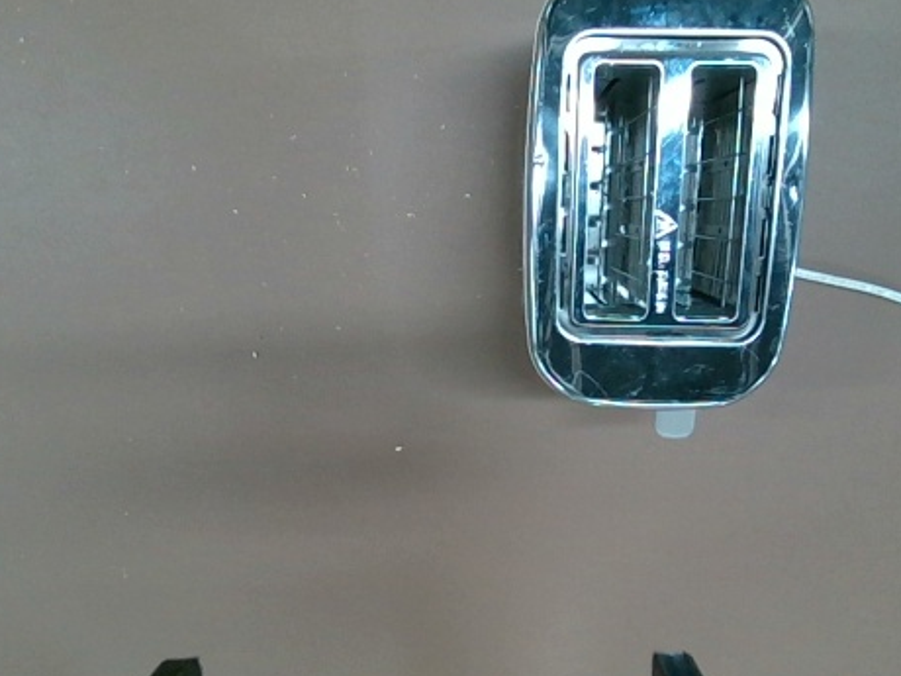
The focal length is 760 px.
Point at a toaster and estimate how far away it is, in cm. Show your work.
Position in the image: (668, 181)
Edges: (525, 178), (803, 195)
Size in pixels = √((803 − 525)² + (195 − 178)²) = 279 px
True size ≈ 15.1 cm
Depth = focal length × true size / size in pixels = 760 × 15.1 / 279 = 41.1 cm
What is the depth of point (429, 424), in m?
0.64
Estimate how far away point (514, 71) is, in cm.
56.7
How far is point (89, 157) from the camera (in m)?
0.60
